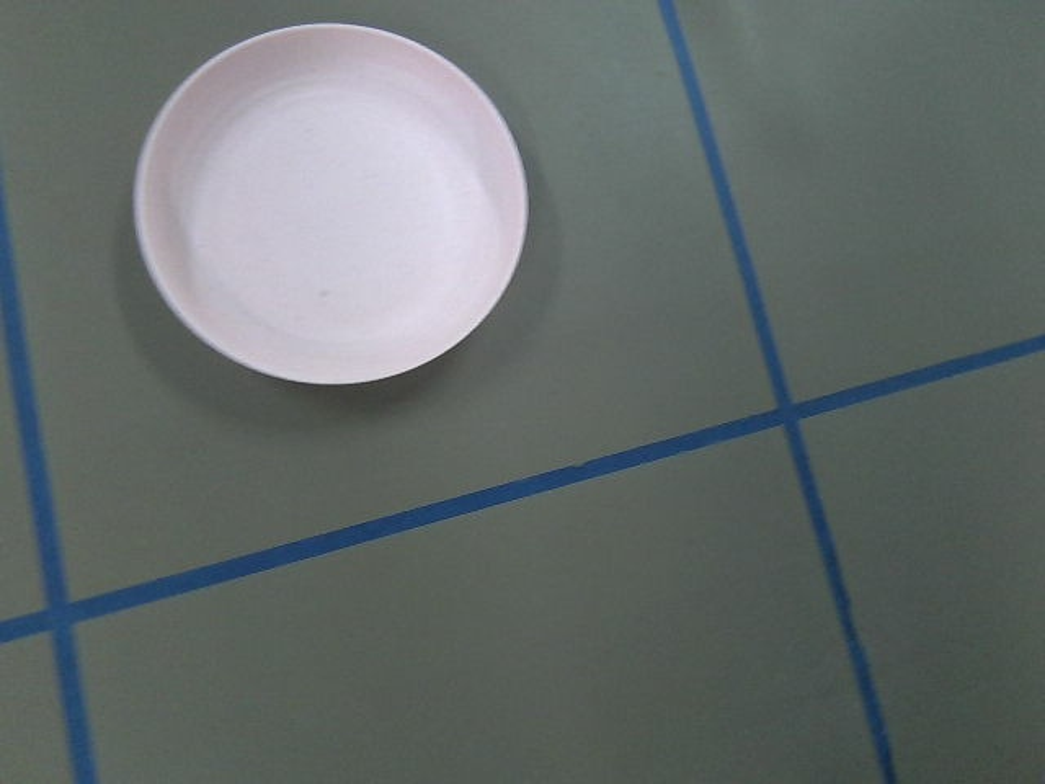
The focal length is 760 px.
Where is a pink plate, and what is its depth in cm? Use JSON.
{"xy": [332, 180], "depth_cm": 42.6}
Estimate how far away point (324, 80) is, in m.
0.427
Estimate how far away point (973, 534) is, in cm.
47.5
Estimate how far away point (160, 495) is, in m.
0.386
